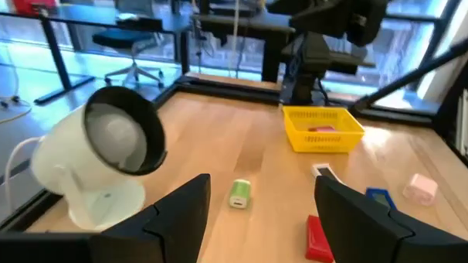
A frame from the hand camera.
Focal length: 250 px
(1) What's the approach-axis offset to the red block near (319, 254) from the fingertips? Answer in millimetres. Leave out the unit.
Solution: 153
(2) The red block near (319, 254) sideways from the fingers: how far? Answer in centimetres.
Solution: 9.2 right
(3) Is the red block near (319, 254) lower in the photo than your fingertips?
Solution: yes
